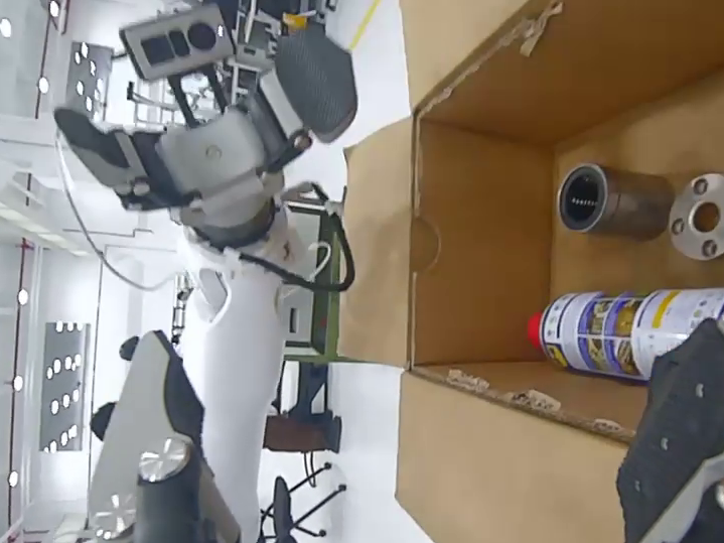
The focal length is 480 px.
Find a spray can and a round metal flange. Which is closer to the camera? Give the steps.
Spray can: pixel (582, 329), depth ≈ 35.6 cm
Round metal flange: pixel (707, 219), depth ≈ 32.2 cm
Compare the depths: 32.2 < 35.6
Closer: round metal flange
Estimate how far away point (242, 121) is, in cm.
27.9
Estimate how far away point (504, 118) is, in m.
0.424
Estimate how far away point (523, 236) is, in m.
0.478
